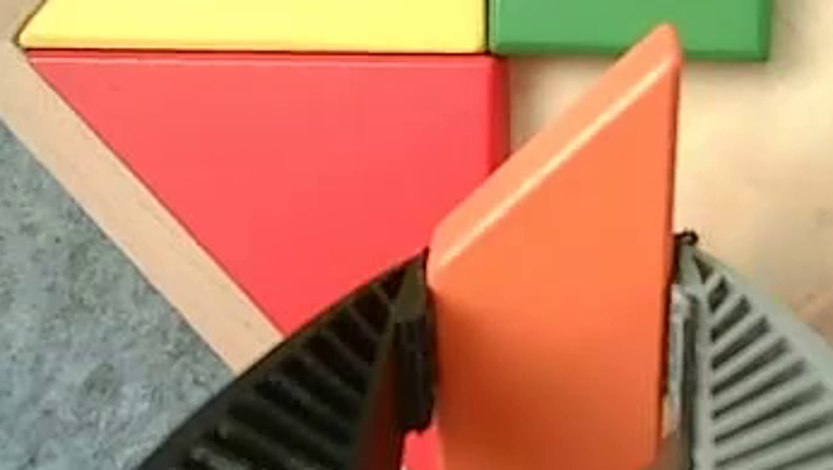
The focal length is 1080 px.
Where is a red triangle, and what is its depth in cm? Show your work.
Position in the image: (311, 167)
Edge pixels: (264, 309), (267, 53)
Size in pixels = √((267 − 264)² + (309 − 53)²) = 256 px
Real size ≈ 3.5 cm
Depth = focal length × real size / size in pixels = 1080 × 3.5 / 256 = 14.8 cm
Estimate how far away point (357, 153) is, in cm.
14.5
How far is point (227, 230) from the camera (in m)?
0.151
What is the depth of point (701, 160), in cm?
14.4
